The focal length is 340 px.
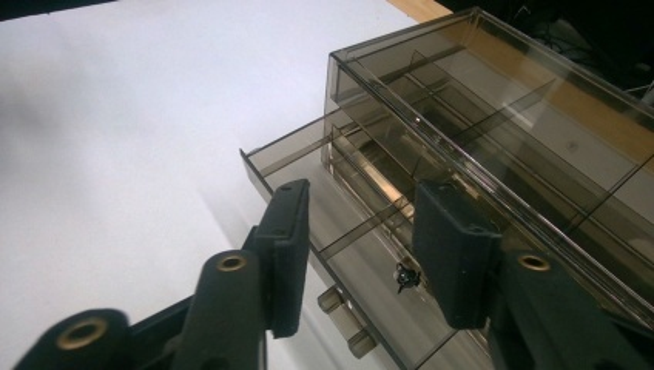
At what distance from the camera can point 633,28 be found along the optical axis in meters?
1.466

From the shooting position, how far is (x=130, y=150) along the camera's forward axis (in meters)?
0.278

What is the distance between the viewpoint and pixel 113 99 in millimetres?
312

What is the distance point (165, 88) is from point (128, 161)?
0.093m

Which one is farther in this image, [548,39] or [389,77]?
[548,39]

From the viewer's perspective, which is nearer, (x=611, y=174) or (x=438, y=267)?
(x=438, y=267)

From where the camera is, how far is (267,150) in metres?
0.208

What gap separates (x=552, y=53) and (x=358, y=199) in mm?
160

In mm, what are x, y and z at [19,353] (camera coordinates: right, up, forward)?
(-172, -95, 187)

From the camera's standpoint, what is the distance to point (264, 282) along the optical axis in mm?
72

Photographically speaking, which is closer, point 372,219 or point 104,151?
point 372,219

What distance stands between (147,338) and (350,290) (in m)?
0.173

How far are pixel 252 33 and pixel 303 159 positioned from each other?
0.668 ft

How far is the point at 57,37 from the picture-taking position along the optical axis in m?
0.360

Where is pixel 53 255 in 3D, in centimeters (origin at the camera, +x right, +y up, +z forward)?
(-18.2, -4.7, 22.1)

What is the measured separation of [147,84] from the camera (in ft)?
1.077

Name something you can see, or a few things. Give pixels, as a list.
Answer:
- small clear handle (344, 316)

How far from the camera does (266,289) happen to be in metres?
0.072
